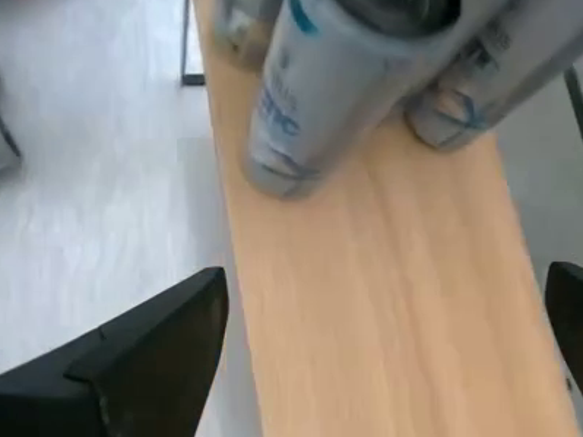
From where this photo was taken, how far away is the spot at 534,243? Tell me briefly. In camera coordinates, the spot at 534,243 has a depth of 59.3 inches.
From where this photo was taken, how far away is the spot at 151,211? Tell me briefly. In camera coordinates, the spot at 151,211 has a depth of 16.2 inches.
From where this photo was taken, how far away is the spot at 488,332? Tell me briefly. In camera coordinates, the spot at 488,332 has a depth of 11.4 inches.
